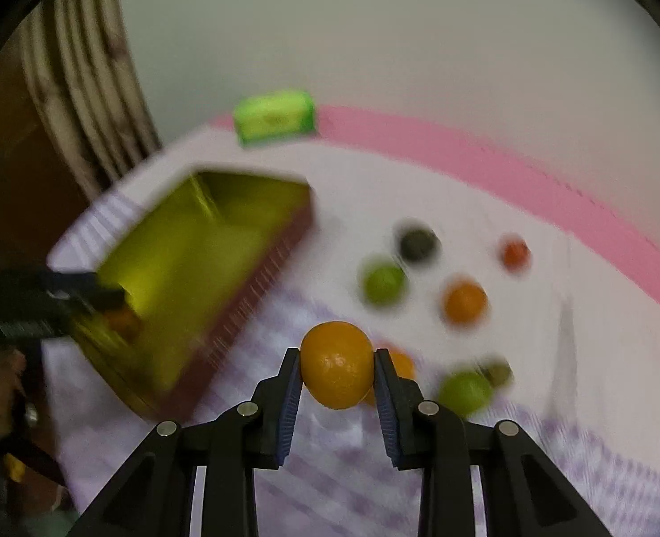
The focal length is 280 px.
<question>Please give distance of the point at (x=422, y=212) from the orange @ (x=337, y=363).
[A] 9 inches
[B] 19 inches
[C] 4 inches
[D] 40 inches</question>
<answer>[A]</answer>
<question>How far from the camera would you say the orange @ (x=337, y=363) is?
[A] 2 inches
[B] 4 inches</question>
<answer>[B]</answer>
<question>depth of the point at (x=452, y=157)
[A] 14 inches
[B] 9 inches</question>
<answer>[A]</answer>
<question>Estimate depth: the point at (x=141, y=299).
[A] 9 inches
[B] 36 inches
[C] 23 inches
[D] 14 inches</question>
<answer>[A]</answer>
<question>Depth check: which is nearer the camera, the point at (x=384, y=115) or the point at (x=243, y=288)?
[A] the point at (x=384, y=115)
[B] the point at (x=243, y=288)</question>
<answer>[B]</answer>
